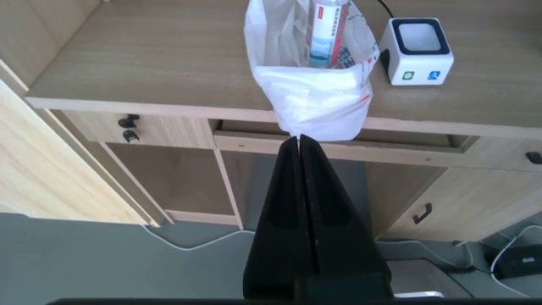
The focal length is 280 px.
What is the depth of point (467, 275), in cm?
91.9
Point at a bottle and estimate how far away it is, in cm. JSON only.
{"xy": [328, 13], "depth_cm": 35.8}
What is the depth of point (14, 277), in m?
0.927
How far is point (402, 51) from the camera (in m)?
0.434
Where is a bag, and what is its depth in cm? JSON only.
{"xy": [320, 97], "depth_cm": 36.7}
